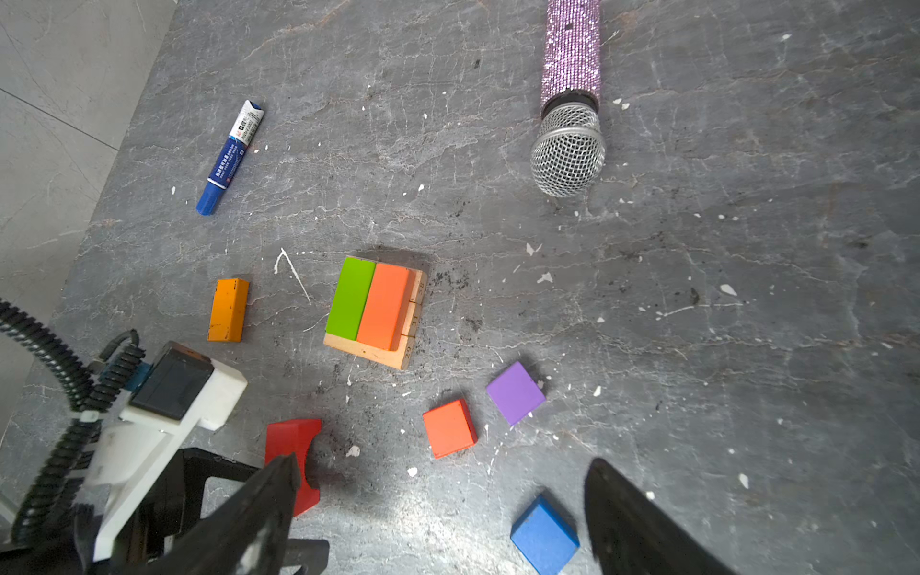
Of the blue marker pen at column 250, row 114 or the blue cube at column 544, row 537, which would a left-moving sweep hit last? -> The blue marker pen.
Is pulling the glittery microphone at column 567, row 154 to the right in the photo a way to move it away from the blue marker pen at column 250, row 114? -> Yes.
If you push the glittery microphone at column 567, row 154 sideways from its left side, as seen from the camera, does it move away from the gripper or toward the gripper? -> Away from the gripper.
